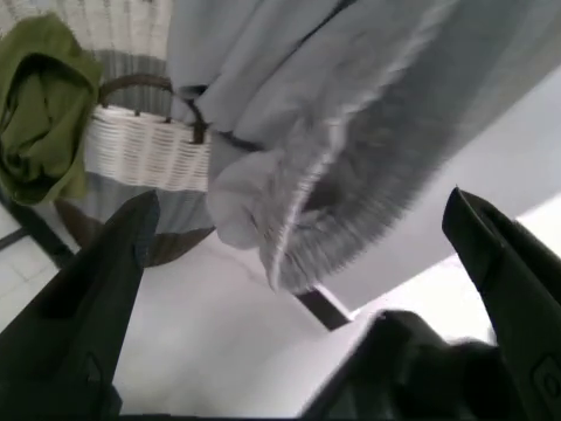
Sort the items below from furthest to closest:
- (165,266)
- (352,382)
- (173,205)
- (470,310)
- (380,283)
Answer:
(470,310) → (165,266) → (380,283) → (173,205) → (352,382)

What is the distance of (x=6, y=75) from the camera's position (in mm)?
396

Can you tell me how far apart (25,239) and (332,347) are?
743mm

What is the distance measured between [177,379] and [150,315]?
0.475ft

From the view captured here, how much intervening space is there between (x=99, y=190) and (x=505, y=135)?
57.6 cm

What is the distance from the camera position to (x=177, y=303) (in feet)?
2.77

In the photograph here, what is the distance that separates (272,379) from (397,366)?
0.57 meters

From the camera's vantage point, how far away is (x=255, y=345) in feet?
2.84

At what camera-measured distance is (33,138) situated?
0.43 m

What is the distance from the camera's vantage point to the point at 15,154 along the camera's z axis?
0.45 meters

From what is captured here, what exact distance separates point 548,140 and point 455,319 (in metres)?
0.75

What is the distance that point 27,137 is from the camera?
1.410 ft

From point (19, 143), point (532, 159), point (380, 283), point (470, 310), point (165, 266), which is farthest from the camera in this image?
point (470, 310)

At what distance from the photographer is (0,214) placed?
0.78 m

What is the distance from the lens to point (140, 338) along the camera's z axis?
0.78 meters

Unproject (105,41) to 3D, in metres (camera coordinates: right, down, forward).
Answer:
(-0.323, -0.313, 0.691)

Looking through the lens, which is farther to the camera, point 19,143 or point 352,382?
point 19,143

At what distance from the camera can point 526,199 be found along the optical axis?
528 mm

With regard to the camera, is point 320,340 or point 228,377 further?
point 320,340

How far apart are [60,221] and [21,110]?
1.505 ft

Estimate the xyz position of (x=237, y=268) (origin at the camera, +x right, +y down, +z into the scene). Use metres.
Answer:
(-0.105, 0.144, 0.940)

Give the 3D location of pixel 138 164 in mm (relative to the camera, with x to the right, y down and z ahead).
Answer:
(-196, -64, 521)

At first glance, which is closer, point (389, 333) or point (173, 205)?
point (389, 333)
